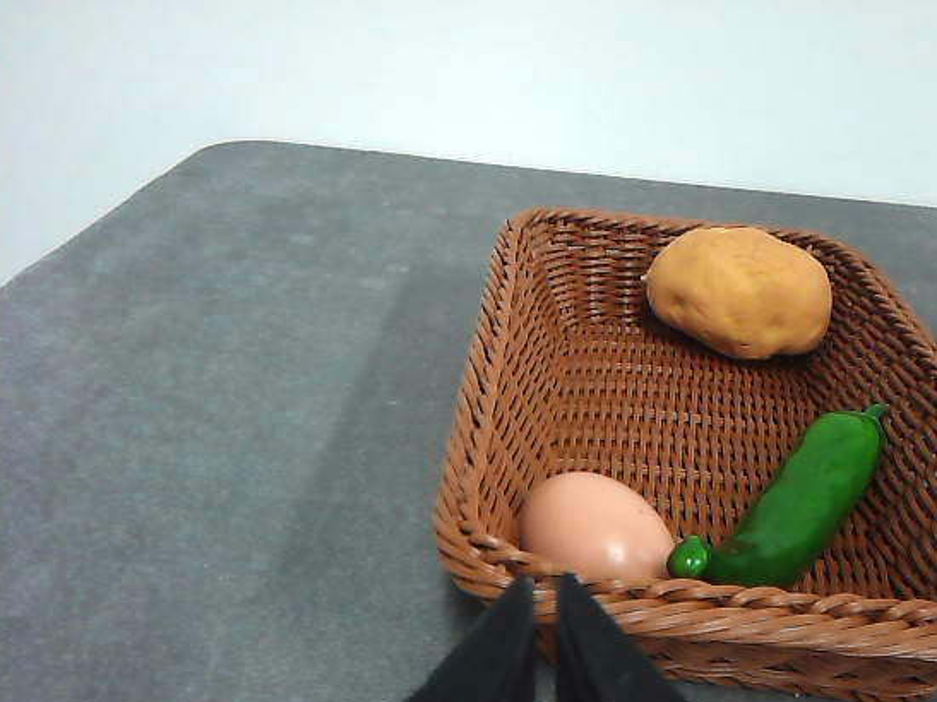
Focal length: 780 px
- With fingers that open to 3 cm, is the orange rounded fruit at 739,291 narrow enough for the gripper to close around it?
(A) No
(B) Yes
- (A) No
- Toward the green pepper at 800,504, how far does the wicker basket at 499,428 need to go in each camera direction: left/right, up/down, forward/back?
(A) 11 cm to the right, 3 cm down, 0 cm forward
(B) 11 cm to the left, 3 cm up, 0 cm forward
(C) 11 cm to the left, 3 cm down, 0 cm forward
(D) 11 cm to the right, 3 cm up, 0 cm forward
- (A) 11 cm to the right, 3 cm down, 0 cm forward
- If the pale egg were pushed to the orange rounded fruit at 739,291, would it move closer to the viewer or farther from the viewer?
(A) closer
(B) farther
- (B) farther
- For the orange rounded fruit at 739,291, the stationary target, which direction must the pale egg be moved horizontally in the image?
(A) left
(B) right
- (B) right
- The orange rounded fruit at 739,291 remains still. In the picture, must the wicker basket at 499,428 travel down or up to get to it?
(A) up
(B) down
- (A) up
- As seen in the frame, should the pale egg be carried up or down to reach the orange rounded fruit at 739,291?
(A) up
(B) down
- (A) up
